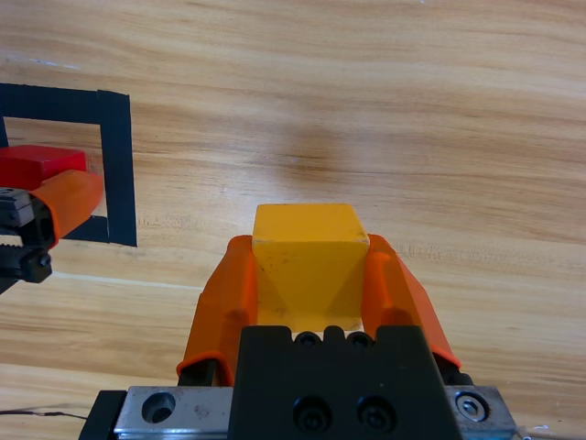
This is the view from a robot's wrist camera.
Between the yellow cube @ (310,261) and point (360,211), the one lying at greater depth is point (360,211).
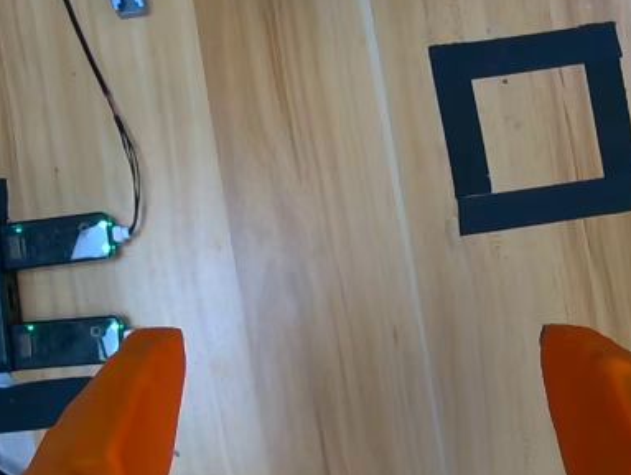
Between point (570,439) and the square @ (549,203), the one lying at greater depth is the square @ (549,203).
